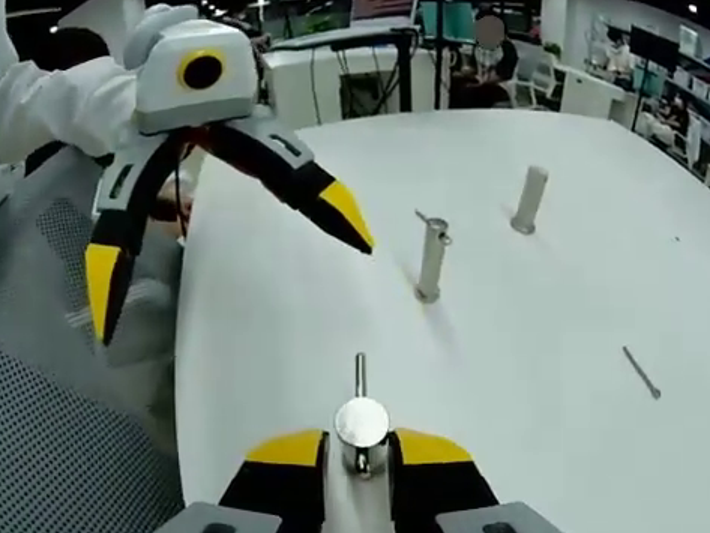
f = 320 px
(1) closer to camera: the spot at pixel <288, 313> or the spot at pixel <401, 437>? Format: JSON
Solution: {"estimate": "spot at pixel <401, 437>"}
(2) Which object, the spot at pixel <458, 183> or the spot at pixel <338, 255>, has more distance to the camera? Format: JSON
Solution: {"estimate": "spot at pixel <458, 183>"}
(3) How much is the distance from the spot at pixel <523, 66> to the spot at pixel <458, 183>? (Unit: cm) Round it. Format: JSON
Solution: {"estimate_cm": 248}
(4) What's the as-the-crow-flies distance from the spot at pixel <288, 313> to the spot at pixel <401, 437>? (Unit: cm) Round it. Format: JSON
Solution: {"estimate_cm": 14}
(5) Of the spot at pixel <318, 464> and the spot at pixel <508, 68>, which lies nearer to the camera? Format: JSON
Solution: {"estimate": "spot at pixel <318, 464>"}
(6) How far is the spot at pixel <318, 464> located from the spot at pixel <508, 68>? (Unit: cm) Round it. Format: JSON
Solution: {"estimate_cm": 257}
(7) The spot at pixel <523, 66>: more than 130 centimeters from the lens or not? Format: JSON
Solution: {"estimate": true}
